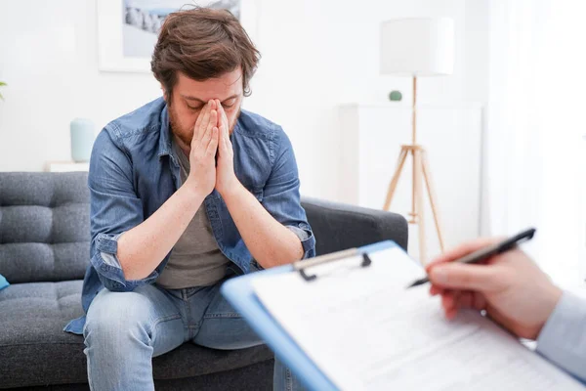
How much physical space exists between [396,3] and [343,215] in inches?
84.3

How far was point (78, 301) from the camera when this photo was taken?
1.76 meters

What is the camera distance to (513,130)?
340 centimetres

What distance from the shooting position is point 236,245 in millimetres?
1442

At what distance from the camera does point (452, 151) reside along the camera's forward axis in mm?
3605

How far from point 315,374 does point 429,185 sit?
8.73 feet

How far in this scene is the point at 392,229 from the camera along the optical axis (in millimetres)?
1747

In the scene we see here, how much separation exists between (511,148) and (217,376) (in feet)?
8.34

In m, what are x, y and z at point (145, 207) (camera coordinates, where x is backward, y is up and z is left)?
(-1.39, -0.03, 0.36)

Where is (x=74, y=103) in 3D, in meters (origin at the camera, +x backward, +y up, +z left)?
(-2.88, 0.46, 1.09)

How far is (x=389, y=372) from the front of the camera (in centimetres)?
58

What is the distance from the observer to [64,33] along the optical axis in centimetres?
283

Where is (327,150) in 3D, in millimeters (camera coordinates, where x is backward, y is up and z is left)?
(-3457, 271, -207)

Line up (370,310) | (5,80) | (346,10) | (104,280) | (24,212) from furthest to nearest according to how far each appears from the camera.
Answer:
(346,10), (5,80), (24,212), (104,280), (370,310)

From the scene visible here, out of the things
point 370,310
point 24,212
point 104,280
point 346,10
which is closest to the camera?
point 370,310

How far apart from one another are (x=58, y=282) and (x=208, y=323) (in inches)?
38.0

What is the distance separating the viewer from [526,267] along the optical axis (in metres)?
0.68

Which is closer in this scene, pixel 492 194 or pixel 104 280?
pixel 104 280

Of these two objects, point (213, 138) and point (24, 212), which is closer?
point (213, 138)

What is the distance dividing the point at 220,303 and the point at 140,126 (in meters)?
0.46

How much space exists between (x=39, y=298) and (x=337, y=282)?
1409 mm

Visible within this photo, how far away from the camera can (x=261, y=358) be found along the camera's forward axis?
4.98ft

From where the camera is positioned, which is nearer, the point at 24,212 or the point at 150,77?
the point at 24,212
